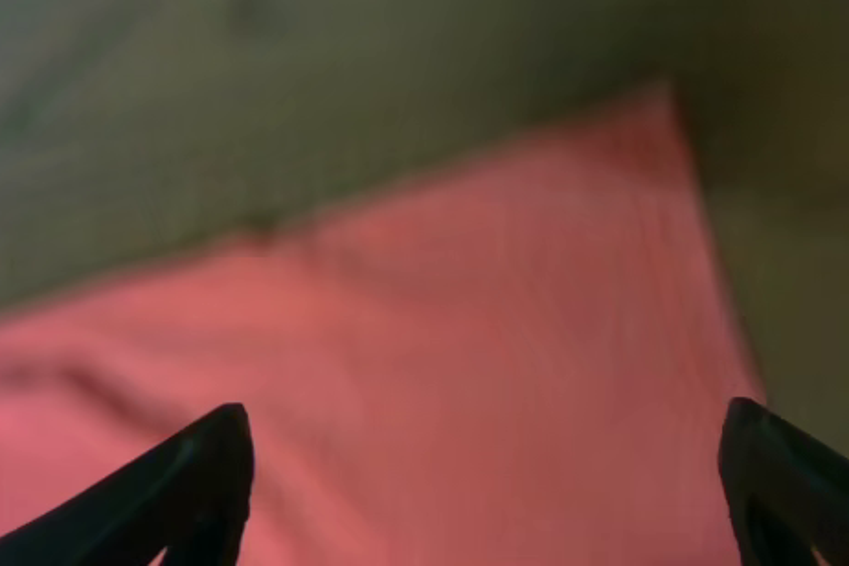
Query: Along the approach direction, how far is the red cloth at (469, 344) past the fingertips in centimetres? Answer in a sentence.
Result: Counting only the direction the gripper points, the red cloth is ahead of the jaw tips by 11.2 cm.
Query: What's the left-right separation from the fingertips to the red cloth in centimetres? Answer in a sentence.
Result: Laterally, the red cloth lies away from the gripper tips by 0.5 cm left.
